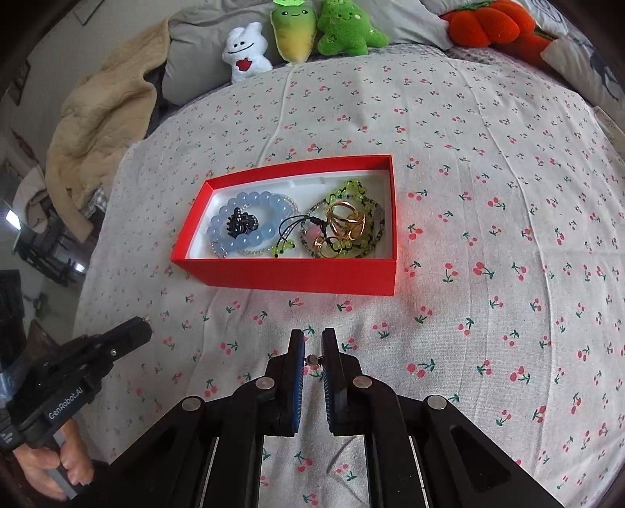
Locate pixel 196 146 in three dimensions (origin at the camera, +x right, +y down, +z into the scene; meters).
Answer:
(-0.212, -0.233, 0.354)

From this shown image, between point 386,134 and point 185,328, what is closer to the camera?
point 185,328

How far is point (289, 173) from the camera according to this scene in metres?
0.191

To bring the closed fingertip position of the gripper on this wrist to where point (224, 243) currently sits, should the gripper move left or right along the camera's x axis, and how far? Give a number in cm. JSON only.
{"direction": "left", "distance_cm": 7.3}

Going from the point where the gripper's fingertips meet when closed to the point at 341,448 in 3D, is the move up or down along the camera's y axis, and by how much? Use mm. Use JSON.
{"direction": "down", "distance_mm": 78}

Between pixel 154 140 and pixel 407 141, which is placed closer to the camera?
pixel 407 141

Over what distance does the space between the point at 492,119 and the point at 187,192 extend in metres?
0.441

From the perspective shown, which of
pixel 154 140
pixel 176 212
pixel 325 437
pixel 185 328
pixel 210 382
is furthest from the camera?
pixel 154 140

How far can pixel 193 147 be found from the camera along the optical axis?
357 millimetres

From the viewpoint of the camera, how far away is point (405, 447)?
4.6cm

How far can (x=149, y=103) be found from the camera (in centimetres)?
50.8

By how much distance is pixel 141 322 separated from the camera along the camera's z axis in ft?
0.491

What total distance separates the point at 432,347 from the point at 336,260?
0.287ft

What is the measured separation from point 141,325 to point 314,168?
185 millimetres

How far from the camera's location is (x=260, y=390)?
71 millimetres

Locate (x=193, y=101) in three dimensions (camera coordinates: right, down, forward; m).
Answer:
(-0.391, -0.566, 0.558)

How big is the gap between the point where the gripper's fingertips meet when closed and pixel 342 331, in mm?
43

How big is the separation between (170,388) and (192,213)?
0.170 meters

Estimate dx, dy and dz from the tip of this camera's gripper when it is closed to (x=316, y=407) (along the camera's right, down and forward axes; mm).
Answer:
(1, 56, 21)

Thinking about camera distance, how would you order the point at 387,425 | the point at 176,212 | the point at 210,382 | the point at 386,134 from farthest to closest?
the point at 176,212 → the point at 386,134 → the point at 210,382 → the point at 387,425

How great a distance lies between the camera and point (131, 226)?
1.097 feet

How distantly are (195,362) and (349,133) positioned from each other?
0.290 metres

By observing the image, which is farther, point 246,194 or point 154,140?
point 154,140

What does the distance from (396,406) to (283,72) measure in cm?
50.2

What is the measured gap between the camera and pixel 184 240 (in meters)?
0.189

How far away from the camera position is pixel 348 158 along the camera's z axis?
167 mm

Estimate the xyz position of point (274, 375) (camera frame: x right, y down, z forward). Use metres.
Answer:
(-0.015, 0.037, 0.083)
